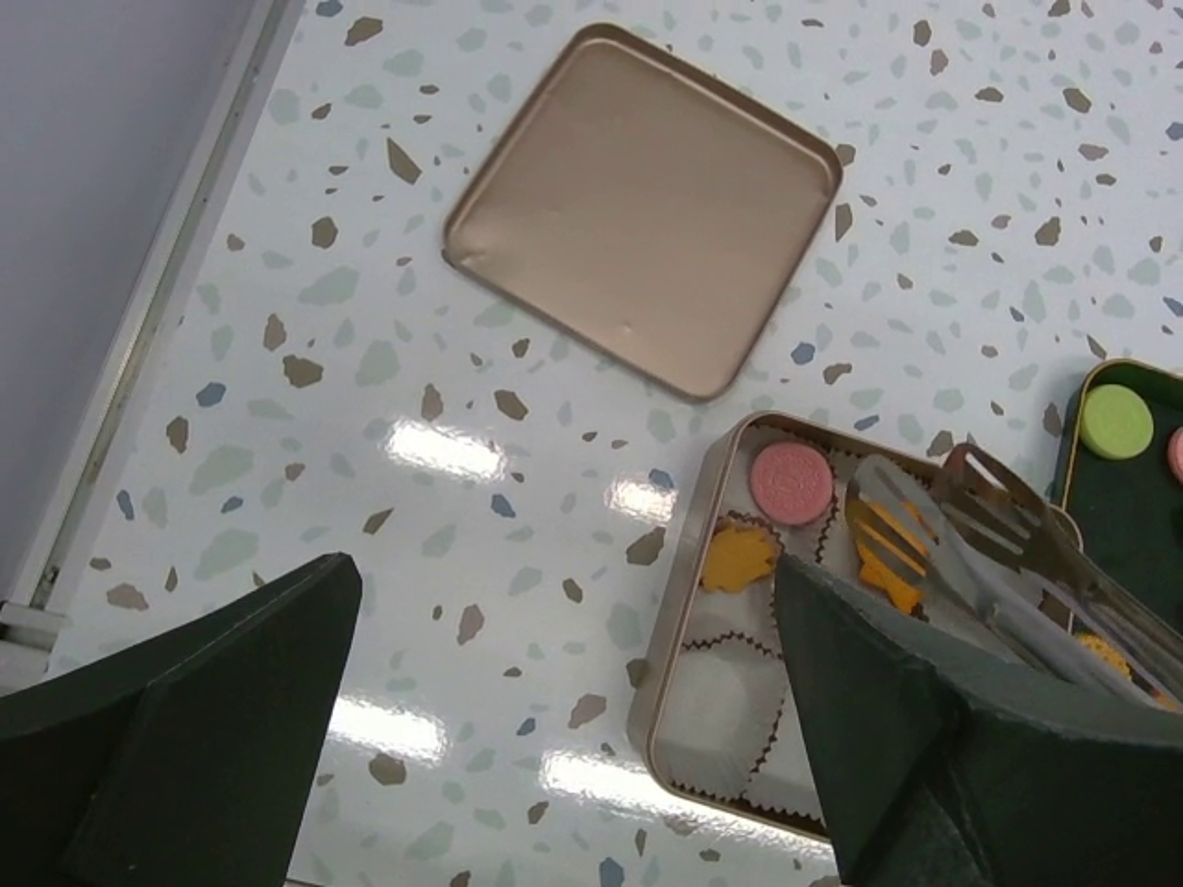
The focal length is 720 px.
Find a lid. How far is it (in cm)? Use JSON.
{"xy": [638, 204], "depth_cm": 42.4}
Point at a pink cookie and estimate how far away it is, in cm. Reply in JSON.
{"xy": [792, 481], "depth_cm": 37.3}
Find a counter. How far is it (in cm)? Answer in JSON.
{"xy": [370, 370], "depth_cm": 39.0}
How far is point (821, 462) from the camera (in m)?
0.37
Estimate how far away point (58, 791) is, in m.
0.07
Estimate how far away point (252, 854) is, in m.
0.10
